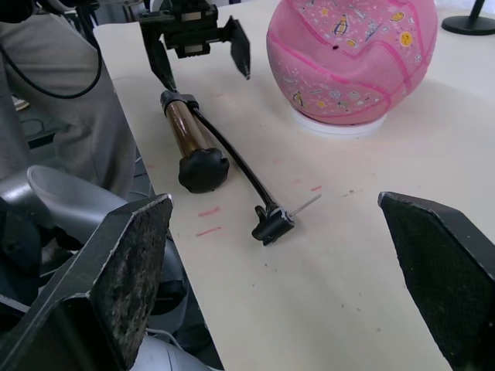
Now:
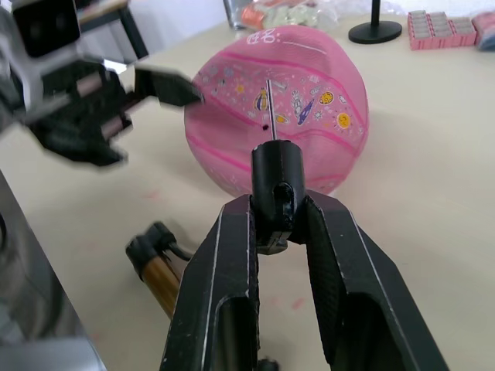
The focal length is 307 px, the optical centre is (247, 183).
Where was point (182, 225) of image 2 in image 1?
[237, 121]
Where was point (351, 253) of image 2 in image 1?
on the gripper
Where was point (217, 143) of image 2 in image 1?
[291, 47]
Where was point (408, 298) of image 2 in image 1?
on the gripper
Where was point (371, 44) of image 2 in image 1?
[462, 34]
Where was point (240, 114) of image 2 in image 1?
[317, 30]
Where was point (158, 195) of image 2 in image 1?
[223, 100]
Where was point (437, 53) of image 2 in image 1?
out of view
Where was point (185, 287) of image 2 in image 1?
on the gripper
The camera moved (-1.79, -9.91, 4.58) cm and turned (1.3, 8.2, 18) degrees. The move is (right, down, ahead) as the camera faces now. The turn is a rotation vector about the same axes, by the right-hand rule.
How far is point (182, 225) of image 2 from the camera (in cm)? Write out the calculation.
Same point in image 1: (237, 121)
Lens distortion: small
Without the rotation = (237, 121) rotated by (-1.3, -8.2, -18) degrees = (175, 140)
Shift in y = 140 − 225 = -85 px
Pixels from centre = 140 − 183 = -43 px
Depth = (focal length × move down − pixels from centre × move ahead) ÷ shift = (307 × (-9.91) − (-43) × 4.58) ÷ (-85) = (-3042.37 − (-196.94)) ÷ (-85) = -2845.43 ÷ (-85) = 33.5 cm
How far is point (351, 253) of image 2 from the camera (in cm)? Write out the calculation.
Same point in image 1: it moves with the camera, so can't triangulate
Depth ≈ 6.5 cm
